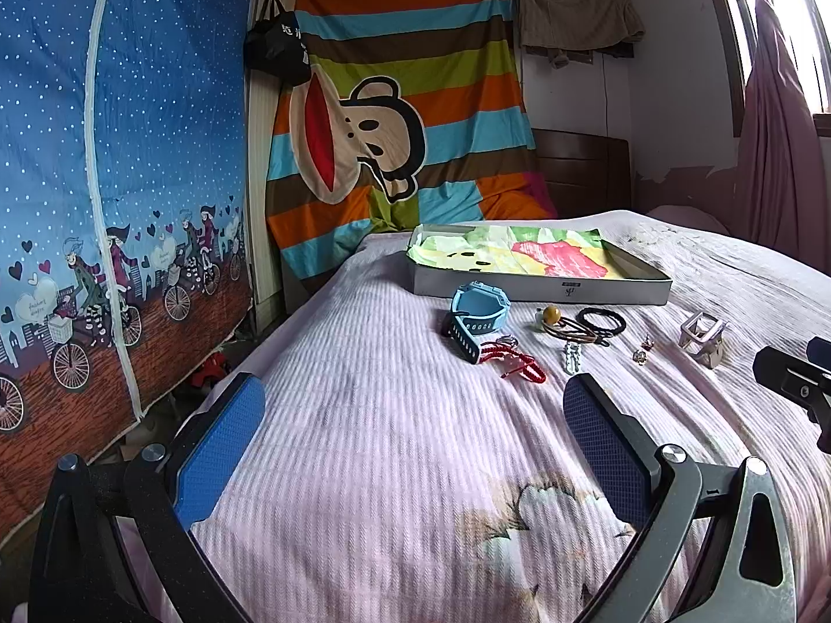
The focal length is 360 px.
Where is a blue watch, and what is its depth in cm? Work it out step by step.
Position in the image: (478, 300)
Endpoints: (451, 302), (493, 331)
Size in the image = √((493 - 451)² + (331 - 302)²) = 51 px
Physical size ≈ 4.8 cm
Distance from the camera = focal length · physical size / size in the image = 360 · 4.8 / 51 = 33.9 cm
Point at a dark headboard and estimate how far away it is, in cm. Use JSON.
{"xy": [587, 169], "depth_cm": 174.6}
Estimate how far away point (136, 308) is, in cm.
60.7
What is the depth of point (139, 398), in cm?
60.6
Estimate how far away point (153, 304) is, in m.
0.665
